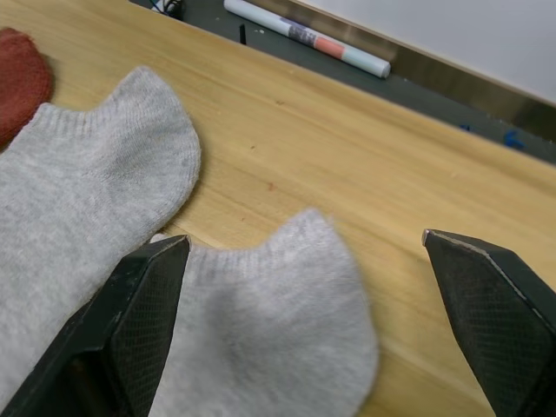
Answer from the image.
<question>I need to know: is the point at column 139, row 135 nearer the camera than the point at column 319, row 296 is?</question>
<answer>No</answer>
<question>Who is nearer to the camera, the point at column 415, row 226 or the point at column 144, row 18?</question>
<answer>The point at column 415, row 226</answer>
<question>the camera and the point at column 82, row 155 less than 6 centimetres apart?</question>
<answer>No</answer>
